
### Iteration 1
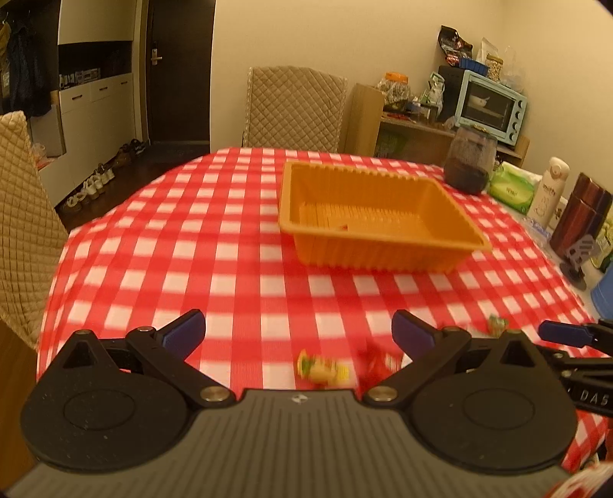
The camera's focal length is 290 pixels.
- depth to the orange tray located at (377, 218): 46.2 centimetres.
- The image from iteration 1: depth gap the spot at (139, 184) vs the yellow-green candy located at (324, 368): 187.0 centimetres.
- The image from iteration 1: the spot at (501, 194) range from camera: 62.7 centimetres.

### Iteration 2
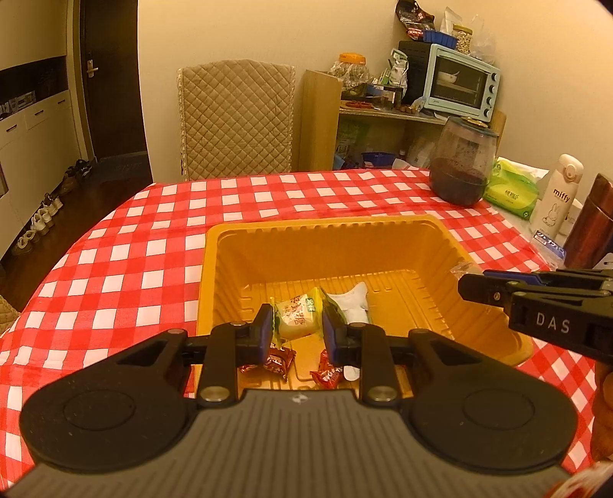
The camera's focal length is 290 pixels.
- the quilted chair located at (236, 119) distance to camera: 97.2 centimetres.

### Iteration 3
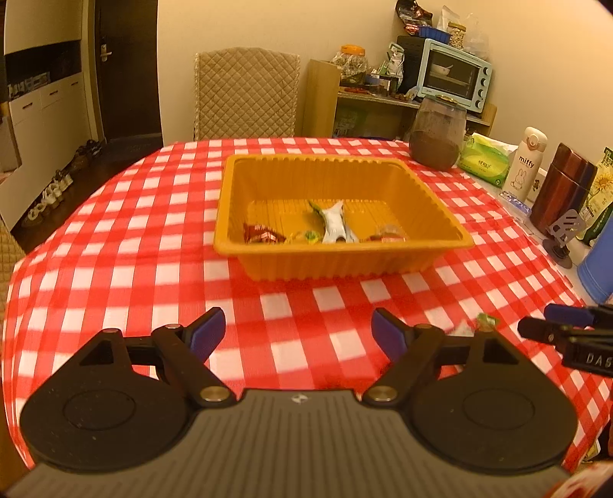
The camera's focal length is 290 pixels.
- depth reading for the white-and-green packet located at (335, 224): 34.7 centimetres.
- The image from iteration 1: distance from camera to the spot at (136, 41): 206.6 centimetres.

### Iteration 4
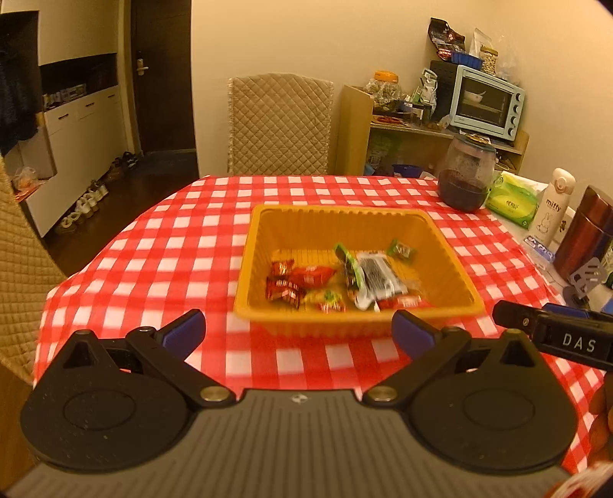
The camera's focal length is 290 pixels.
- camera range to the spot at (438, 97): 112.2 centimetres.
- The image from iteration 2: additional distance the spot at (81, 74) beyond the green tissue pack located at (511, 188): 133.1 centimetres.

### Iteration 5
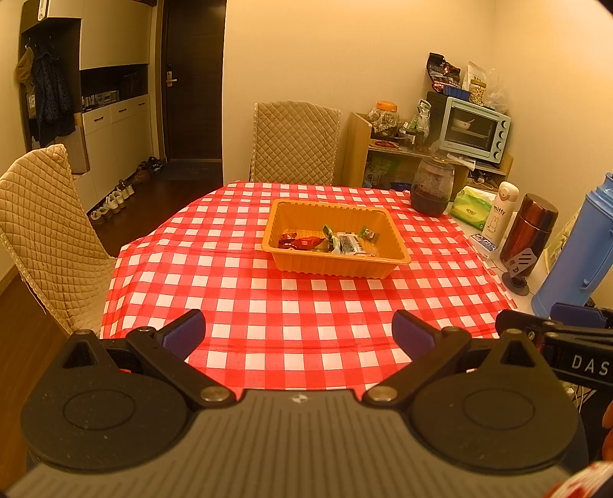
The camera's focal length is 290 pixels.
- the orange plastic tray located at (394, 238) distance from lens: 57.4 centimetres.
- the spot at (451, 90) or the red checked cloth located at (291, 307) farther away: The spot at (451, 90).
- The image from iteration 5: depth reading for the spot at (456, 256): 63.7 centimetres.
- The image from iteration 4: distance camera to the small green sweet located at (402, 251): 42.7 centimetres.
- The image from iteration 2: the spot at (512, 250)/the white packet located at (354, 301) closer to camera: The white packet located at (354, 301).
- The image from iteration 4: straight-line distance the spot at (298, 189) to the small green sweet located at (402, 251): 27.3 centimetres.
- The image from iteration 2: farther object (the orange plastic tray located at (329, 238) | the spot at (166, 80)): The spot at (166, 80).
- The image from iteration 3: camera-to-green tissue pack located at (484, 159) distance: 59.7 centimetres.
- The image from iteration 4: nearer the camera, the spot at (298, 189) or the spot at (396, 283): The spot at (396, 283).
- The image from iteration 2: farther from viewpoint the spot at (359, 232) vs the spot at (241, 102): The spot at (241, 102).
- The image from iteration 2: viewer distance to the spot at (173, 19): 83.4 centimetres.
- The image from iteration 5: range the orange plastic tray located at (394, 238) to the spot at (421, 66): 138.6 centimetres.
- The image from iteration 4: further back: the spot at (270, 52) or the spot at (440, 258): The spot at (270, 52).
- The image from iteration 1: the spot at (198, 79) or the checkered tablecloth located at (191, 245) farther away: The spot at (198, 79).
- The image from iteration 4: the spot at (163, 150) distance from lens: 288.6 centimetres.
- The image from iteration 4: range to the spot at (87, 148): 189.7 centimetres.
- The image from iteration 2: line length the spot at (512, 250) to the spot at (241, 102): 95.9 centimetres.
